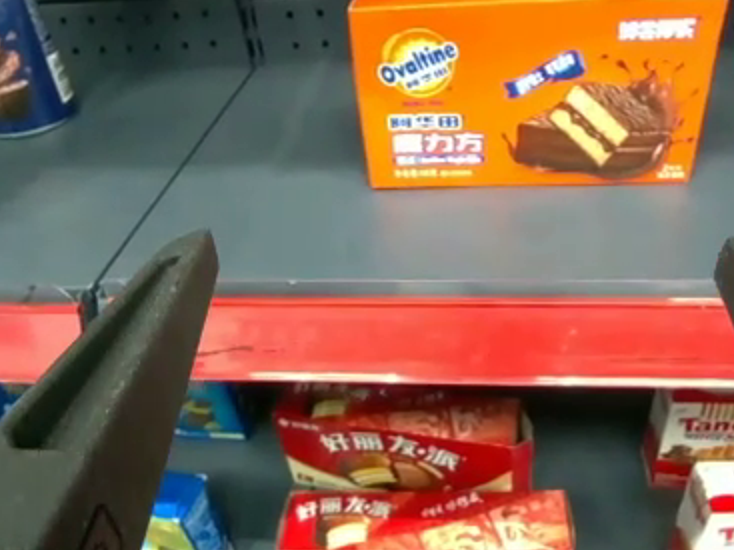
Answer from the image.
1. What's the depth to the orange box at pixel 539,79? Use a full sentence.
Along the camera's viewing axis, the orange box at pixel 539,79 is 32.1 centimetres out.
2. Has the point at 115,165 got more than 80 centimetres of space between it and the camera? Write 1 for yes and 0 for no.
0
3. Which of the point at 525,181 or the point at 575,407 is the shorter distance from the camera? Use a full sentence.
Of the two, the point at 525,181 and the point at 575,407, the one nearest the camera is the point at 525,181.
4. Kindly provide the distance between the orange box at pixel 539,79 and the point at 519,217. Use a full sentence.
distance from the orange box at pixel 539,79 to the point at 519,217 is roughly 7.0 centimetres
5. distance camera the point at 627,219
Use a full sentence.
Relative to the camera, the point at 627,219 sits at a depth of 32.3 centimetres.
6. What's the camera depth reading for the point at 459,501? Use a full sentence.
The point at 459,501 sits 53.7 centimetres from the camera.
